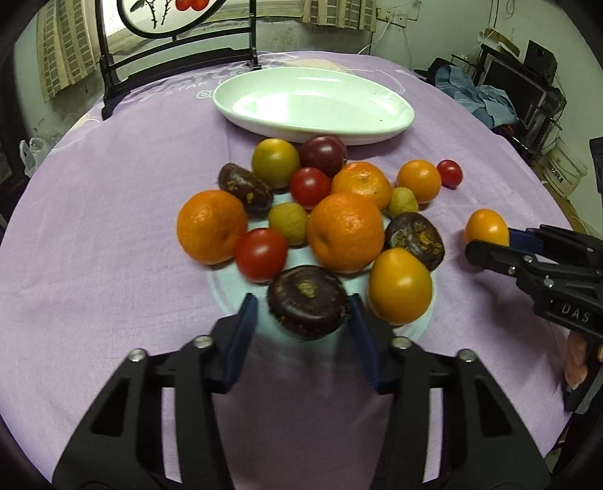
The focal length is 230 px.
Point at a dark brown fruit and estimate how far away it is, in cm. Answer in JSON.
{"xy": [306, 298], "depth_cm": 10.8}
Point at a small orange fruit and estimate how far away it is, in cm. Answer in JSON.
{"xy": [212, 222], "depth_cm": 11.5}
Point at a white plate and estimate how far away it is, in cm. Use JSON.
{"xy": [296, 104], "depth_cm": 26.8}
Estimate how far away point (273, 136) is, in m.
0.20
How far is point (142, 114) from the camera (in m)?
0.27
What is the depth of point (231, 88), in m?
0.26
